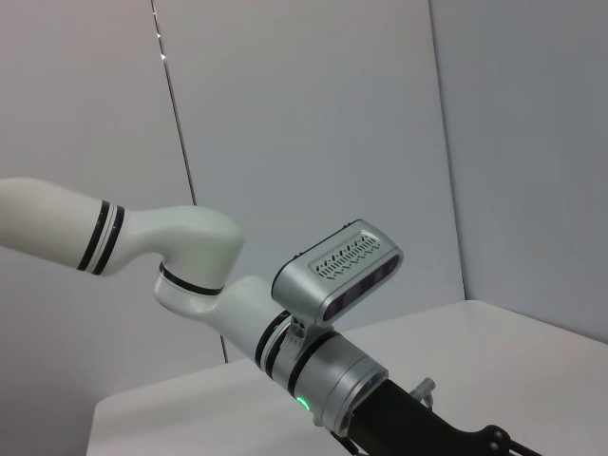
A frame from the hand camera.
Which is further into the scene, the surface at 142,142 or the surface at 401,304?
surface at 401,304
The surface at 272,369 and the surface at 480,59: which is further from the camera?
surface at 480,59
Depth reading at the surface at 350,96 in cm? Roughly is fine. Leave out the unit.
84
how about the surface at 199,164, is it farther than 100 centimetres from the camera
no
what is distance of the surface at 386,183 to the camera
Report lengths in cm. Roughly is fine. Leave out the unit.
88
Next, the distance between the surface at 386,183 and the surface at 401,304. Report lengths in cm. Roughly is fine. Leave out the unit.
19
How far do you reckon the surface at 480,59 is from the surface at 142,142 in cm? Roughly is fine. Leave out the unit.
46
